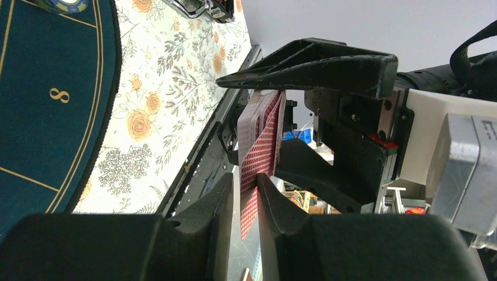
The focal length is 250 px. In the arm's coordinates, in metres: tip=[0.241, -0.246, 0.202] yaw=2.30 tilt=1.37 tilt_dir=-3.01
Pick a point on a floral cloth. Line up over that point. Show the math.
Floral cloth: at (181, 51)
Going straight down, the gripper lands at: (42, 170)
Gap right in the picture: about 0.197 m
Gap up in the picture: about 0.189 m
Picture right, in the arm's axes = (cos(yaw), sin(yaw)) = (cos(2.30), sin(2.30)) = (-0.666, 0.746)
Picture up, in the arm's axes = (-sin(yaw), cos(yaw)) = (-0.746, -0.666)
Move = gap right * picture right + gap up * picture up = 0.197 * (-0.666, 0.746) + 0.189 * (-0.746, -0.666) = (-0.272, 0.021) m
Target = tip + move = (0.241, -0.246) + (-0.272, 0.021) = (-0.031, -0.225) m
Length of the move = sqrt((-0.272)^2 + 0.021^2) = 0.273 m
Lined up before moving (within 0.02 m)? 0.273 >= 0.02, so no
